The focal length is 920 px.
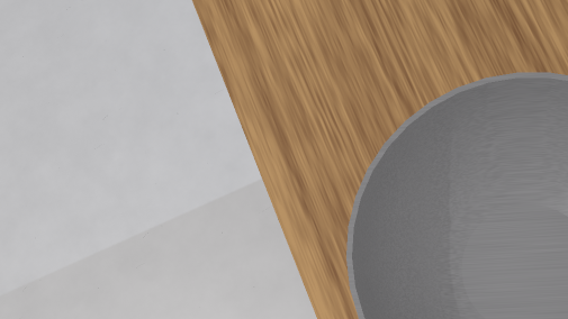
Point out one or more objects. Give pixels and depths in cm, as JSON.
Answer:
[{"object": "bowl", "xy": [535, 255], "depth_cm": 51.2}]

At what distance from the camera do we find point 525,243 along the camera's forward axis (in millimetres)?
515

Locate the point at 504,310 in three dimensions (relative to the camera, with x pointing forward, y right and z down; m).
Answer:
(0.508, 0.124, 0.085)

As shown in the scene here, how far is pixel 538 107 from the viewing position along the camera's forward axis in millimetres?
493

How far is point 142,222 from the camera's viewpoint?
1357 millimetres

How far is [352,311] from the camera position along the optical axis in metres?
0.533

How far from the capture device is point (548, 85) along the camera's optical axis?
477mm

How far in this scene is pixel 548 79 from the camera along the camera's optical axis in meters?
0.472

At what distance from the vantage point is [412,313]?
0.499m

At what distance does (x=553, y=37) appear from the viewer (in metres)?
0.549
